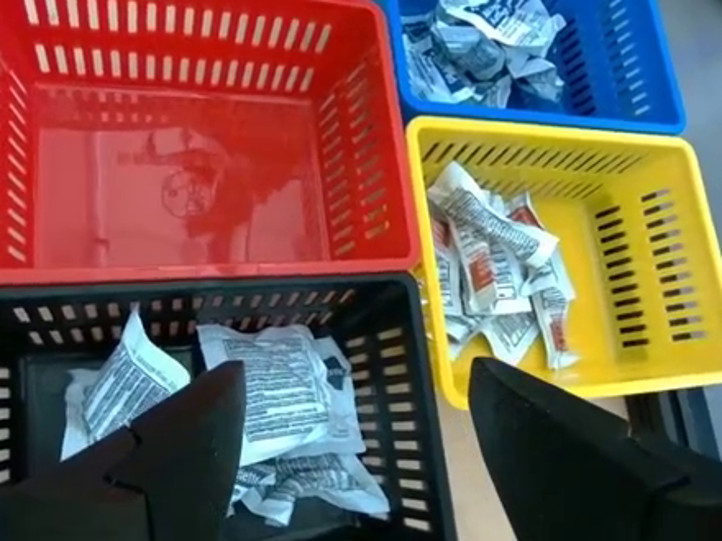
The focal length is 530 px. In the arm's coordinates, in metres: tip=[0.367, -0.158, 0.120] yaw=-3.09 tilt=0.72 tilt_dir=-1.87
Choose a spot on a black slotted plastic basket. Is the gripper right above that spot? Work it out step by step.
Black slotted plastic basket: at (9, 335)
Spot straight below the gripper: (265, 412)
Offset right in the picture ≈ -0.087 m
Offset up in the picture ≈ 0.024 m
Picture right, in the arm's axes = (cos(yaw), sin(yaw)) = (cos(-3.09), sin(-3.09)) = (-0.999, -0.052)
Picture up, in the arm's axes = (-sin(yaw), cos(yaw)) = (0.052, -0.999)
Move = offset right × picture right + offset up × picture up = -0.087 × (-0.999, -0.052) + 0.024 × (0.052, -0.999) = (0.088, -0.019) m
Goal = tip + move = (0.367, -0.158) + (0.088, -0.019) = (0.455, -0.177) m
Length of the move = √(0.088² + (-0.019)²) = 0.090 m
Lined up (within 0.02 m)? 0.090 ≥ 0.02, so no
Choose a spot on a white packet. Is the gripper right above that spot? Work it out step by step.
White packet: at (286, 372)
Spot straight below the gripper: (265, 412)
Offset right in the picture ≈ 0.008 m
Offset up in the picture ≈ 0.015 m
Picture right, in the arm's axes = (cos(yaw), sin(yaw)) = (cos(-3.09), sin(-3.09)) = (-0.999, -0.052)
Picture up, in the arm's axes = (-sin(yaw), cos(yaw)) = (0.052, -0.999)
Move = offset right × picture right + offset up × picture up = 0.008 × (-0.999, -0.052) + 0.015 × (0.052, -0.999) = (-0.007, -0.015) m
Goal = tip + move = (0.367, -0.158) + (-0.007, -0.015) = (0.360, -0.173) m
Length of the move = √((-0.007)² + (-0.015)²) = 0.017 m
Lined up (within 0.02 m)? 0.017 < 0.02, so yes
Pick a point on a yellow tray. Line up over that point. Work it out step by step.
Yellow tray: at (614, 184)
Spot straight below the gripper: (265, 412)
Offset right in the picture ≈ 0.181 m
Offset up in the picture ≈ 0.120 m
Picture right, in the arm's axes = (cos(yaw), sin(yaw)) = (cos(-3.09), sin(-3.09)) = (-0.999, -0.052)
Picture up, in the arm's axes = (-sin(yaw), cos(yaw)) = (0.052, -0.999)
Move = offset right × picture right + offset up × picture up = 0.181 × (-0.999, -0.052) + 0.120 × (0.052, -0.999) = (-0.175, -0.129) m
Goal = tip + move = (0.367, -0.158) + (-0.175, -0.129) = (0.192, -0.287) m
Length of the move = √((-0.175)² + (-0.129)²) = 0.217 m
Lined up before moving (within 0.02 m)? 0.217 ≥ 0.02, so no
